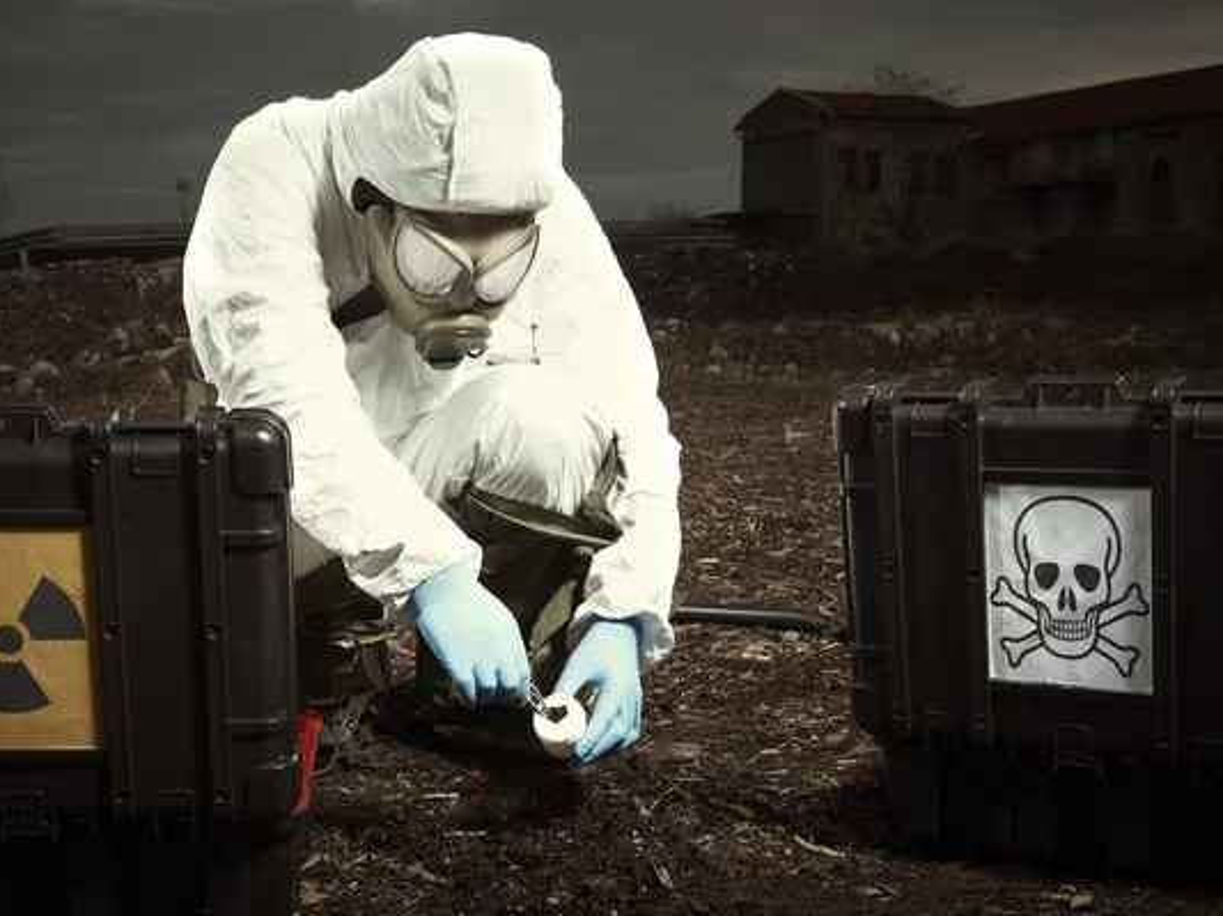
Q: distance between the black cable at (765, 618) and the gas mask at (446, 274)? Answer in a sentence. A string stretched from the black cable at (765, 618) to the gas mask at (446, 274) would measure 1.08 m.
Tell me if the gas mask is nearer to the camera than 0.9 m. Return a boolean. false
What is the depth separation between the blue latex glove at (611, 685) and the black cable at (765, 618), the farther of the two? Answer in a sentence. Depth-wise, the black cable at (765, 618) exceeds the blue latex glove at (611, 685) by 0.86 m.
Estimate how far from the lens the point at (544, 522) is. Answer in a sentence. Relative to the camera, the point at (544, 522) sits at a depth of 2.38 m.
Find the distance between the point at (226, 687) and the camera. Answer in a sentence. From where the picture was taken, the point at (226, 687) is about 2.00 m away.
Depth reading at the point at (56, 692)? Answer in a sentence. The picture puts the point at (56, 692) at a depth of 1.99 m.
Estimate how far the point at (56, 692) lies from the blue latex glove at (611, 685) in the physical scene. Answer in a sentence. The estimated distance from the point at (56, 692) to the blue latex glove at (611, 685) is 0.60 m.
